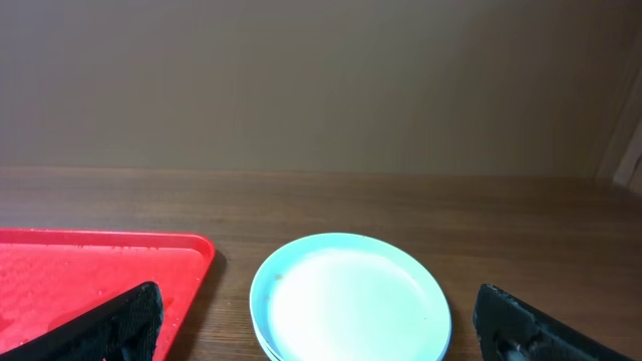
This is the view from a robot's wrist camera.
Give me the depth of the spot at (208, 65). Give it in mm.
561

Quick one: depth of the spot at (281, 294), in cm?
32.7

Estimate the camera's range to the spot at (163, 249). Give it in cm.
40.6

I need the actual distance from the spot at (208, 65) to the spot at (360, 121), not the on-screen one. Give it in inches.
11.2

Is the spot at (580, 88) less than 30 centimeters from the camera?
no

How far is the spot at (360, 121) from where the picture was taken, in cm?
59.4

